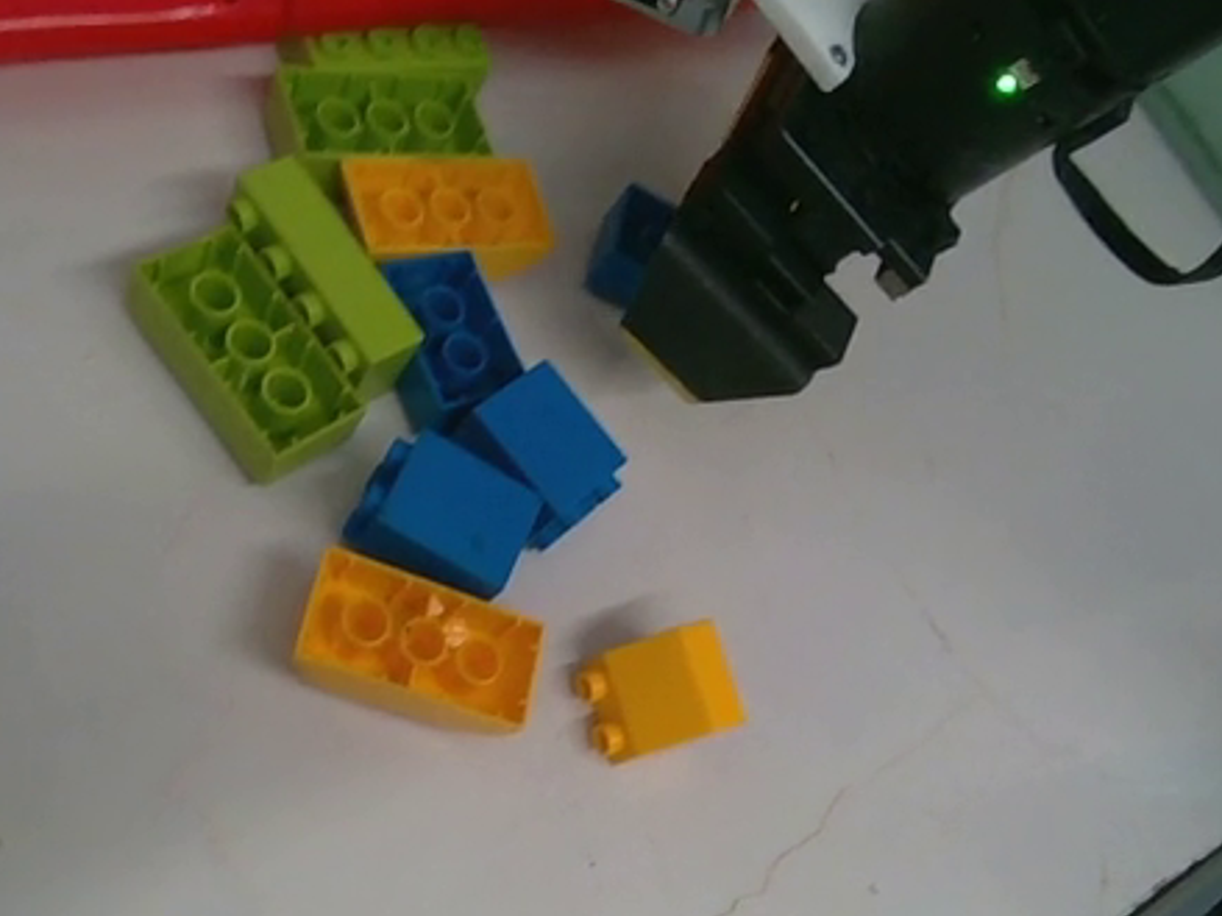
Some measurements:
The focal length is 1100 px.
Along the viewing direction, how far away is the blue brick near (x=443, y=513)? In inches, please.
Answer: 11 in.
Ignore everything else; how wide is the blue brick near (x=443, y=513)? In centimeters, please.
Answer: 4 cm.
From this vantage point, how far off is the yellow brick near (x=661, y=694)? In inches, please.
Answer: 12 in.
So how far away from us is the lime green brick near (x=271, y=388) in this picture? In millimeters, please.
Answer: 295 mm.
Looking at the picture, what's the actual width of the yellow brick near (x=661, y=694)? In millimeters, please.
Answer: 41 mm.
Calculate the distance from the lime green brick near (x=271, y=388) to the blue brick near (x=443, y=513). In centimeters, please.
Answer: 6 cm.
